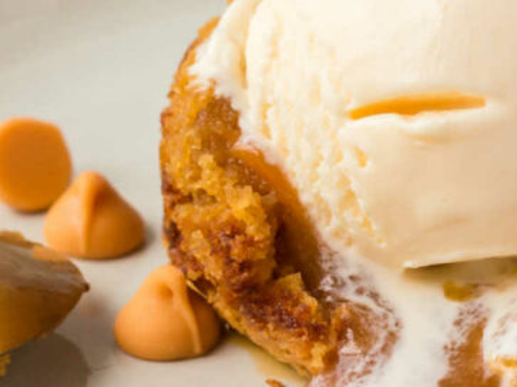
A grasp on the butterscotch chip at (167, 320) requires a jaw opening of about 11 millimetres.
